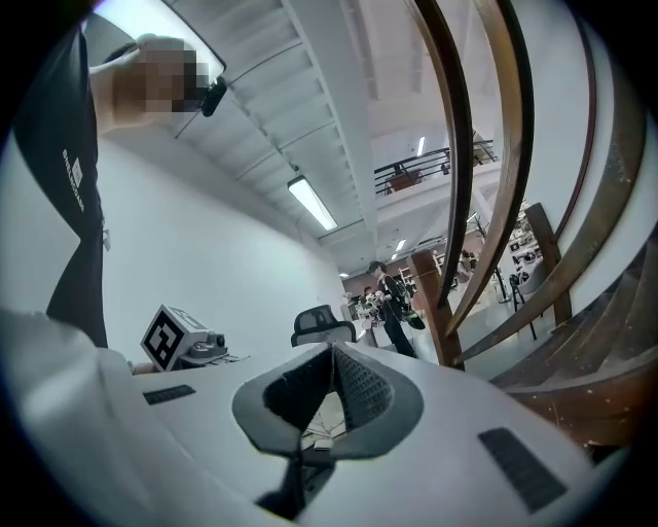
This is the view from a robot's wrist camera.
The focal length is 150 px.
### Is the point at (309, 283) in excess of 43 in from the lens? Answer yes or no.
yes

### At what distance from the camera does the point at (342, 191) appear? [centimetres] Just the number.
222.4

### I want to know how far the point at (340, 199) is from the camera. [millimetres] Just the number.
2385

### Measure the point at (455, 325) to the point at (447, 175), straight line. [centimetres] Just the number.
359.7

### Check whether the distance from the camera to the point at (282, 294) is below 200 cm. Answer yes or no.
yes

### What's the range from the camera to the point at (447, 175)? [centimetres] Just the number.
268.4

